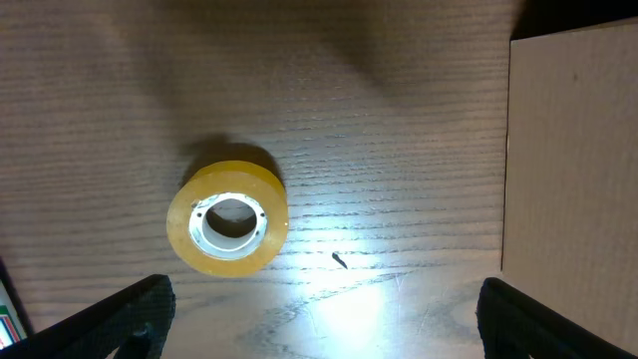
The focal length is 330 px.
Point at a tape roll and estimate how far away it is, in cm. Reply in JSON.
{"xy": [222, 255], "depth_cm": 15.5}
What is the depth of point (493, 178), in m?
0.178
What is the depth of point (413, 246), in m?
0.186
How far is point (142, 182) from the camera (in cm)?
15.7
